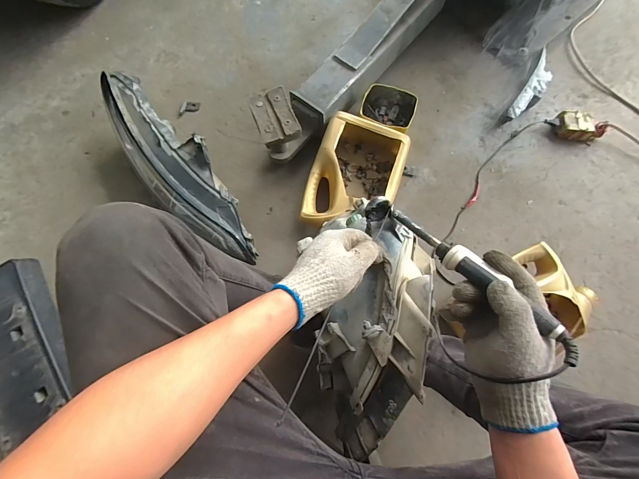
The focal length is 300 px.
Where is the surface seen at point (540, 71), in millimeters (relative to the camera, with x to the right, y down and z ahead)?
(626, -475, 846)

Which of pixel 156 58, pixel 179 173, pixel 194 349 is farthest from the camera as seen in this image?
pixel 156 58

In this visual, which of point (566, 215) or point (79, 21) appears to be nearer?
point (566, 215)

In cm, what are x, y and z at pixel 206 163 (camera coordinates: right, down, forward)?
(-23.8, -16.0, 62.7)

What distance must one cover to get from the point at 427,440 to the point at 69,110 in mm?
1207

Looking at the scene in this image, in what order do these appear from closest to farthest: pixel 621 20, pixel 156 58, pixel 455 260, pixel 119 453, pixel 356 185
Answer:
pixel 119 453 < pixel 455 260 < pixel 356 185 < pixel 156 58 < pixel 621 20

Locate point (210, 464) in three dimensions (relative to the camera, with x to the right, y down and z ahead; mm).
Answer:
(-101, 207, 275)

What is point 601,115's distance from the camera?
2.894 feet

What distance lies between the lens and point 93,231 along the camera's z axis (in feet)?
0.872

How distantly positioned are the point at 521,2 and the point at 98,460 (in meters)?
1.302

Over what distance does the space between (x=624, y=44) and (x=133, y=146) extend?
1491 mm

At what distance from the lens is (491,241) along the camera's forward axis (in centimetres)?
75.8

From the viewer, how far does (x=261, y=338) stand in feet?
0.892

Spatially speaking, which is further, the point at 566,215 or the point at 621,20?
the point at 621,20

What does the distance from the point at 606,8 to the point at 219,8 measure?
50.72 inches

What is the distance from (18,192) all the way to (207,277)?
79.5 centimetres

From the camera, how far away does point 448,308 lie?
13.21 inches

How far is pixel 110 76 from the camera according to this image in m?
0.685

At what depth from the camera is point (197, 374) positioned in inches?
9.28

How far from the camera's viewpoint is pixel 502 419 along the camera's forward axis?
27.7cm

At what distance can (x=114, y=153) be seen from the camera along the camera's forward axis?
797mm

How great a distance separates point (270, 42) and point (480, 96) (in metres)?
0.655

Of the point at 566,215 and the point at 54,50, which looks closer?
the point at 566,215
